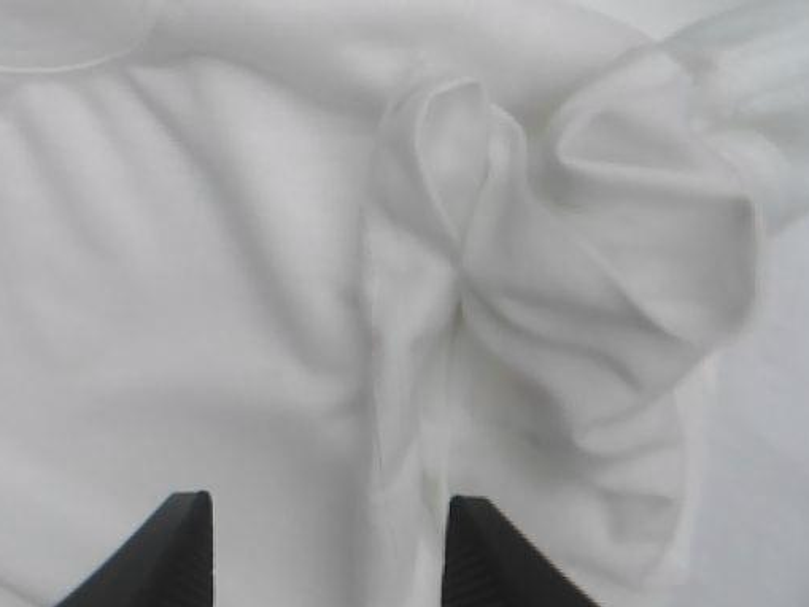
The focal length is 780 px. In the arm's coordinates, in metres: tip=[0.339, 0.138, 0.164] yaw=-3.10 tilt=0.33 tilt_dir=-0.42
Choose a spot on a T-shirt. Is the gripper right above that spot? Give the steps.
T-shirt: pixel (340, 266)
Going straight down, the gripper lands at: (412, 418)
Error right in the picture ≈ -0.020 m
Error up in the picture ≈ 0.036 m
Picture right, in the arm's axes = (cos(yaw), sin(yaw)) = (cos(-3.10), sin(-3.10)) = (-0.999, -0.042)
Picture up, in the arm's axes = (-sin(yaw), cos(yaw)) = (0.042, -0.999)
Move = error right · picture right + error up · picture up = -0.020 · (-0.999, -0.042) + 0.036 · (0.042, -0.999) = (0.021, -0.035) m
New position = tip + move = (0.339, 0.138) + (0.021, -0.035) = (0.360, 0.103) m
Distance to move = √(0.021² + (-0.035)²) = 0.041 m
Lined up (within 0.02 m)? 0.041 ≥ 0.02, so no
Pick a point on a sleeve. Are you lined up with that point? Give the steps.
Sleeve: pixel (563, 261)
Going straight down, the gripper lands at: (412, 418)
Error right in the picture ≈ 0.031 m
Error up in the picture ≈ 0.041 m
Picture right, in the arm's axes = (cos(yaw), sin(yaw)) = (cos(-3.10), sin(-3.10)) = (-0.999, -0.042)
Picture up, in the arm's axes = (-sin(yaw), cos(yaw)) = (0.042, -0.999)
Move = error right · picture right + error up · picture up = 0.031 · (-0.999, -0.042) + 0.041 · (0.042, -0.999) = (-0.029, -0.042) m
New position = tip + move = (0.339, 0.138) + (-0.029, -0.042) = (0.310, 0.096) m
Distance to move = √((-0.029)² + (-0.042)²) = 0.051 m
Lined up (within 0.02 m)? 0.051 ≥ 0.02, so no
